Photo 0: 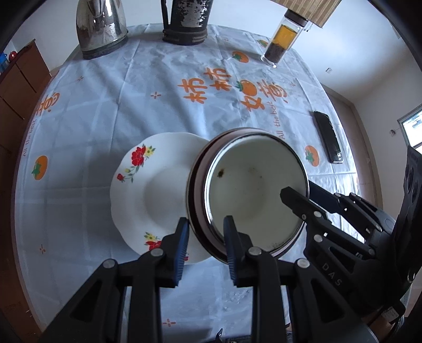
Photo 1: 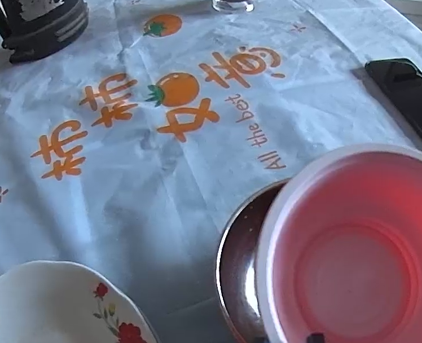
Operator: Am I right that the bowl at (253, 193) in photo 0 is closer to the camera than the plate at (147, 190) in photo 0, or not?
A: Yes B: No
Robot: A: Yes
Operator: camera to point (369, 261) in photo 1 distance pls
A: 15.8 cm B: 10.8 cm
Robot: A: 15.8 cm
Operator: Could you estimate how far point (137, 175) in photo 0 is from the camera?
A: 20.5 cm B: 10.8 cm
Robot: A: 20.5 cm
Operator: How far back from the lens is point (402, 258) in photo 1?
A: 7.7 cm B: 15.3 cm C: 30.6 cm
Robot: B: 15.3 cm
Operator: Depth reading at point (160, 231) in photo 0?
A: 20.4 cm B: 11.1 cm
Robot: A: 20.4 cm
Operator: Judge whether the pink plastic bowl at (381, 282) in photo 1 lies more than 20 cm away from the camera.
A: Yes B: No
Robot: B: No
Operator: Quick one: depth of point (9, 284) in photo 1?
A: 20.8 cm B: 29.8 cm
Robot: A: 20.8 cm
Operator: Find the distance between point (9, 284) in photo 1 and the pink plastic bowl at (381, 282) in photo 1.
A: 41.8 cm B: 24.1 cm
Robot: B: 24.1 cm
